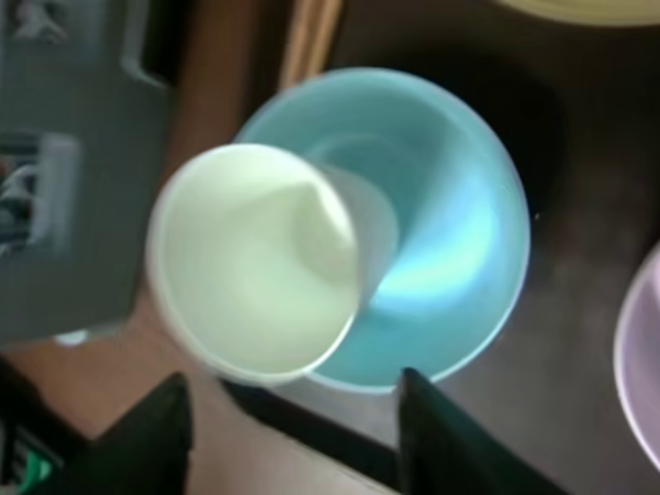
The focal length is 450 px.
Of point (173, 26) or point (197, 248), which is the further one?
point (173, 26)

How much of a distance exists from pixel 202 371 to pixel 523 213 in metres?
0.194

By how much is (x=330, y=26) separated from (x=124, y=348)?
9.11 inches

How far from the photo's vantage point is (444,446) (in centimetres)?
6.5

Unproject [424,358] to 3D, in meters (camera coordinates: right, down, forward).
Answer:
(0.036, 0.043, 0.180)

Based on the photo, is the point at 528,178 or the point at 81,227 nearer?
the point at 528,178

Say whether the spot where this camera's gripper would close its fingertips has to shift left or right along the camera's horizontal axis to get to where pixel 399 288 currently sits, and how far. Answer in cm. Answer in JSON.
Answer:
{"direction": "right", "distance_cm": 4.1}

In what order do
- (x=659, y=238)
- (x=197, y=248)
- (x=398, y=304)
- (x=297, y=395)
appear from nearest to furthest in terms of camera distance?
(x=197, y=248)
(x=659, y=238)
(x=398, y=304)
(x=297, y=395)

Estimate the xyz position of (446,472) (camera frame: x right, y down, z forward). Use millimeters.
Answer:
(16, 30, 62)

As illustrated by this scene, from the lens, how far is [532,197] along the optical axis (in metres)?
0.188

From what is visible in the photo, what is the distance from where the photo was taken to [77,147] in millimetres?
200

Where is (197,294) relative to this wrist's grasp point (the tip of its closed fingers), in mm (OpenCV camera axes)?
(-36, -18, 56)

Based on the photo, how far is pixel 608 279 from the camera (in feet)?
0.601

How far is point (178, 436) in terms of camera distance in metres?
0.084

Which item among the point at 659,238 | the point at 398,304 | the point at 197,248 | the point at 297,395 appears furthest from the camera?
the point at 297,395

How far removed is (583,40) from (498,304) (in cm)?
10.3

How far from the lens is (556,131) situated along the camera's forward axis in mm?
182

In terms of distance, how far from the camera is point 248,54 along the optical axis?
0.724ft

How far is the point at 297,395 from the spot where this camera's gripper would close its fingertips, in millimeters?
151

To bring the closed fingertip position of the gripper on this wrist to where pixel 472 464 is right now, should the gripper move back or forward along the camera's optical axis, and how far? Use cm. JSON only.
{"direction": "back", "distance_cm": 3.6}

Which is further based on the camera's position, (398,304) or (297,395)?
(297,395)

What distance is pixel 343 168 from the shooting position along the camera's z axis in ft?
0.682

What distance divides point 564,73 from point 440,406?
0.157 m

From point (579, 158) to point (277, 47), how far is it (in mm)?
141

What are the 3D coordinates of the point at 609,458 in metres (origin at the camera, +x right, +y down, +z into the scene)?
(0.112, 0.085, 0.191)

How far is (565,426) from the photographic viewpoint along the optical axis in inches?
7.68

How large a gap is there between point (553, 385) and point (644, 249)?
64 mm
